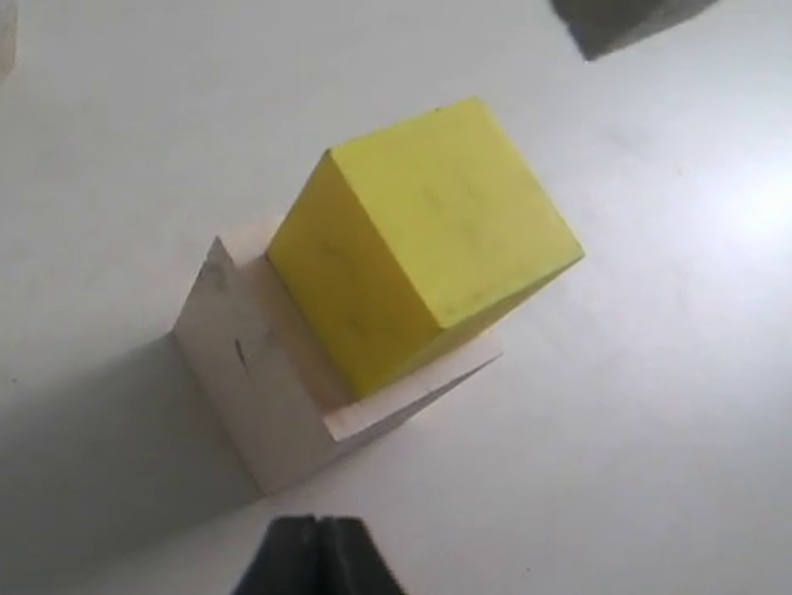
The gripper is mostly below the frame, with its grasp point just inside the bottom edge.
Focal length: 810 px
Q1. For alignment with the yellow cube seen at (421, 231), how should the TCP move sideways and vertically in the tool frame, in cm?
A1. 2.7 centimetres right and 2.6 centimetres up

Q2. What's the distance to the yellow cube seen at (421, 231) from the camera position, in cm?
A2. About 22.5 centimetres

